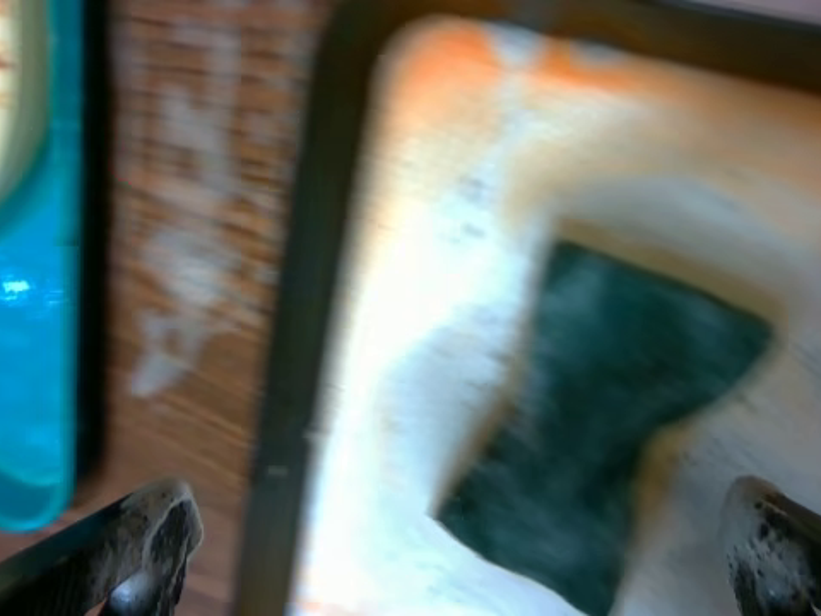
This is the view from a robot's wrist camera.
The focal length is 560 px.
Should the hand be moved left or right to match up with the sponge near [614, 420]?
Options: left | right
right
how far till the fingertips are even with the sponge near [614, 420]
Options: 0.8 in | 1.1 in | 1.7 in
1.7 in
